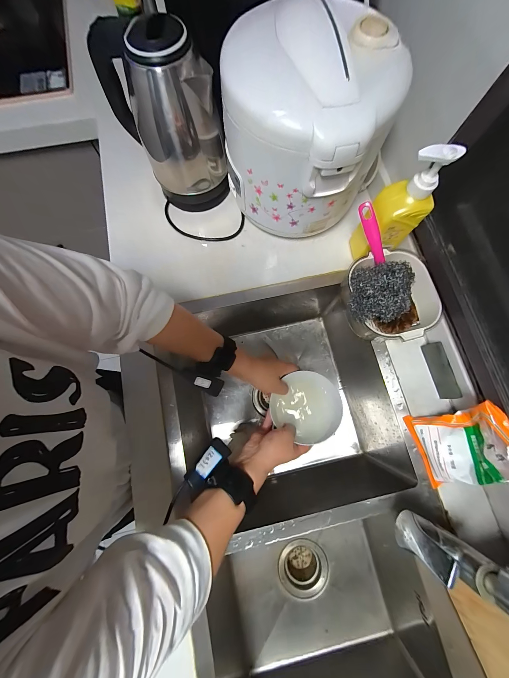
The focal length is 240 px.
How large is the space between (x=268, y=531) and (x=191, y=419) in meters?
0.30

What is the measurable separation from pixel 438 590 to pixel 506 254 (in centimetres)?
51.9

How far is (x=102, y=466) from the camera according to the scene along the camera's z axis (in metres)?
0.27

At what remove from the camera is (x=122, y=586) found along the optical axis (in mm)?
220

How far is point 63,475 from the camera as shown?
0.22 m

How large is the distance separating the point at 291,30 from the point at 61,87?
63.4 centimetres

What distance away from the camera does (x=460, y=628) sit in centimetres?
35.9

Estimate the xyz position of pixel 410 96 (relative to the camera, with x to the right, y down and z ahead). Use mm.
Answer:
(291, -454, 452)

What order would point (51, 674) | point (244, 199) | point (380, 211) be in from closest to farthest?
point (51, 674) → point (380, 211) → point (244, 199)

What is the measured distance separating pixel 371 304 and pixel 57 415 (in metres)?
0.42

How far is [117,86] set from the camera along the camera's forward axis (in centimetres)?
41.3

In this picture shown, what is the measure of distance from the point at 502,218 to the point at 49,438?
0.58 meters

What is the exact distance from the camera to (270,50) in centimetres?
32.8

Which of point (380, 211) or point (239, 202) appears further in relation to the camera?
point (239, 202)

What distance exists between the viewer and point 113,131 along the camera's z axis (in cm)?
58.2

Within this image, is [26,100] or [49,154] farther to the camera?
[49,154]

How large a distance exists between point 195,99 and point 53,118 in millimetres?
494

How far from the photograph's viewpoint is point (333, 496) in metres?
0.43

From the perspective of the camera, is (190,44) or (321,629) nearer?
(190,44)

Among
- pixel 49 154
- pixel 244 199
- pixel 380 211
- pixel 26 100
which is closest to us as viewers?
pixel 380 211

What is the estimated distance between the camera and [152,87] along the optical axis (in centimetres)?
34.1

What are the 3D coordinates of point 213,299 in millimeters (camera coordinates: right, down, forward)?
(-83, -79, 488)

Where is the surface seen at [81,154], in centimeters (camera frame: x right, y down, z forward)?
(-49.0, -52.3, 68.6)
